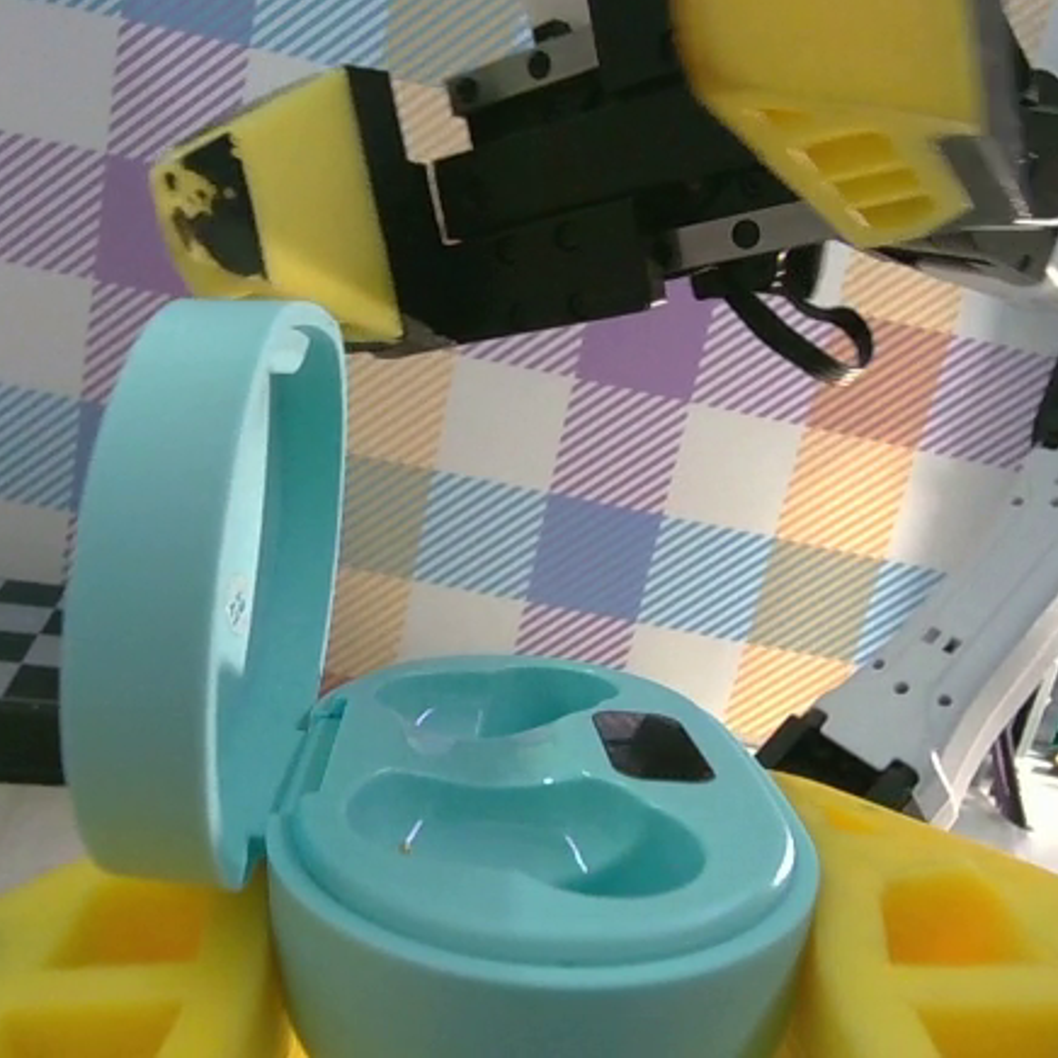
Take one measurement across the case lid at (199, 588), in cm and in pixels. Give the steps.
True size ≈ 3.6 cm
Opposite edges: (162, 878), (237, 305)
Size in pixels = √((237 - 162)² + (878 - 305)²) = 578 px
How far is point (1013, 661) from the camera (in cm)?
40.7
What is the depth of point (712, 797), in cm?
7.0
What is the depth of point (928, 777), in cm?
38.5
